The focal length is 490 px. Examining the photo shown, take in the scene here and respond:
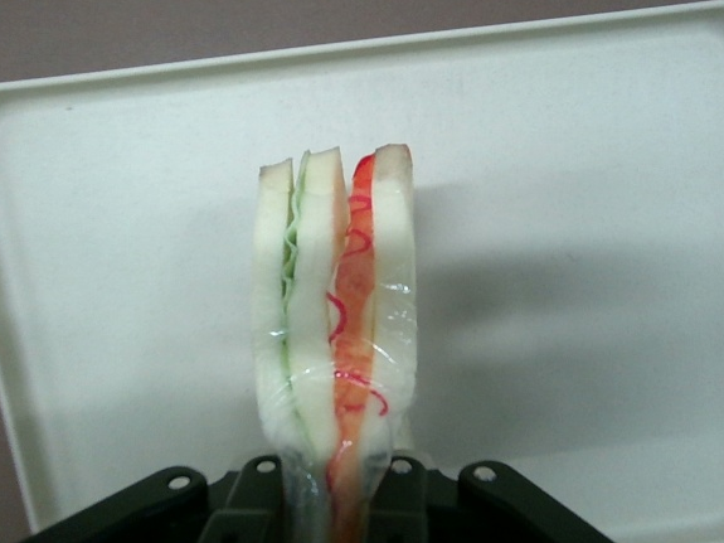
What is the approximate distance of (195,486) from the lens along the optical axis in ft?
0.373

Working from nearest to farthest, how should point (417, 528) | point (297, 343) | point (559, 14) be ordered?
point (417, 528)
point (297, 343)
point (559, 14)

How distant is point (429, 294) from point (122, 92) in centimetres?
17.1

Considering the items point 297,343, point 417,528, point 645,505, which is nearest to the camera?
point 417,528

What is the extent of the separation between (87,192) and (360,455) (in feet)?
0.634

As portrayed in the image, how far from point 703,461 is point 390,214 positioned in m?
0.238

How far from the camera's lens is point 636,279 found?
235mm

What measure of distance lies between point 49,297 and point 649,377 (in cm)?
29.9

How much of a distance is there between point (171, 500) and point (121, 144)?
0.176 meters

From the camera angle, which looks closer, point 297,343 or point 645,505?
point 297,343

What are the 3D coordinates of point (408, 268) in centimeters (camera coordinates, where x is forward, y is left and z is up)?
(12.4, -1.2, 0.1)

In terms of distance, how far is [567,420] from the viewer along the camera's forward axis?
0.804 feet

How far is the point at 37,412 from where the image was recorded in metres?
0.247

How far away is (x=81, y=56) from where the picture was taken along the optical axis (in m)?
0.224

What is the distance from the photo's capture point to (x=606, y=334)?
0.783 feet

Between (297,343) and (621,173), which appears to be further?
(621,173)

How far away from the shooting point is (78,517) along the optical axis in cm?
10.1

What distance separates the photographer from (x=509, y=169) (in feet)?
0.749

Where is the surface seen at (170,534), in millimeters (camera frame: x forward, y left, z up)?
(106, 41, -57)

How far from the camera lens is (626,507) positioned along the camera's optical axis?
25.2cm

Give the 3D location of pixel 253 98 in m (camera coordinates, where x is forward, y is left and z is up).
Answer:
(0.226, 0.050, 0.079)

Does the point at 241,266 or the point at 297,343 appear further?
the point at 241,266

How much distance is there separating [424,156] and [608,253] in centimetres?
10.1
